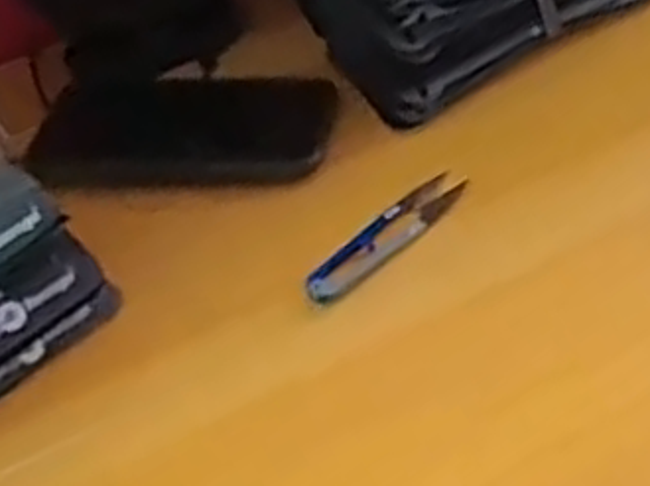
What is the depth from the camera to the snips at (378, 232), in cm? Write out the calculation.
Edges: (310, 300), (465, 179)
Physical span parallel to the image plane ≈ 10.0 cm
Apparent span = √((465 - 310)² + (300 - 179)²) = 197 px
Focal length ≈ 1160 px
Distance = focal length · physical span / apparent span = 1160 · 10.0 / 197 = 58.9 cm
